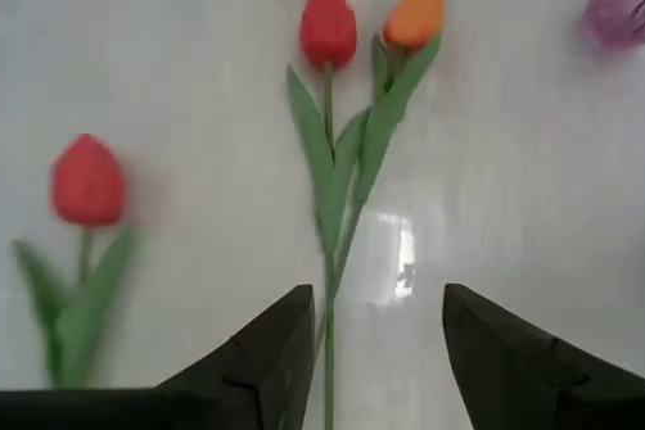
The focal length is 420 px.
**What two moves in the plane perpendicular to the gripper's axis would put the TCP in line with the orange tulip at (414, 25) (centimetres)? Use a full sentence.**
The move is 3.4 cm to the right and 8.6 cm up.

**Which ways, and how much each, should the gripper shift so its fingertips land on the leaf at (82, 318) (centimetres)? Reply in plain English.**
Looks like 14.7 cm to the left, 6.3 cm down and 9.1 cm forward.

**How far ahead of the fingertips is the green stem at (85, 249), measured along the gripper's pointing direction (centimetres)? Tell me briefly.**
11.9 cm from the fingertips.

**Compute the lateral displacement of the green stem at (85, 249) from the center of the fingertips. I need it in centimetres. Tell me briefly.**
I'd say 15.5 cm to the left.

**In the direction the gripper is pointing, how far off is the orange tulip at (414, 25) (centimetres)? Tell me briefly.**
Around 18.2 cm to go.

